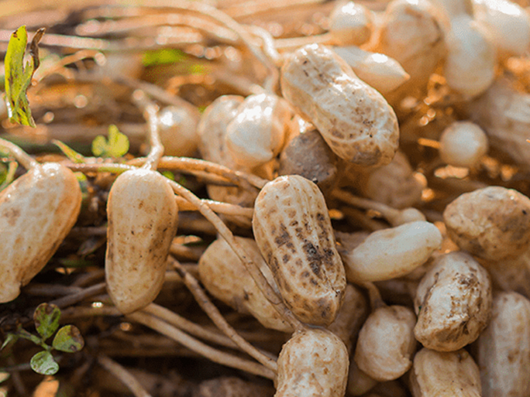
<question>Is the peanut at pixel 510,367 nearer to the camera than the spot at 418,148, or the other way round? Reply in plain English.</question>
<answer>The peanut at pixel 510,367 is nearer.</answer>
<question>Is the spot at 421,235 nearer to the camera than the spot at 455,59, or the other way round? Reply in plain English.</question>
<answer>The spot at 421,235 is nearer.</answer>
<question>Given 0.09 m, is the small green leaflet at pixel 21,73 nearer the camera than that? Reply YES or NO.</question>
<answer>NO</answer>
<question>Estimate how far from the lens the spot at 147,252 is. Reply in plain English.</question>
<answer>About 0.198 m from the camera.</answer>
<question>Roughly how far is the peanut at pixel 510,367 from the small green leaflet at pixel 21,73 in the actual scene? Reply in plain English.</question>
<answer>About 0.135 m, straight-line.</answer>
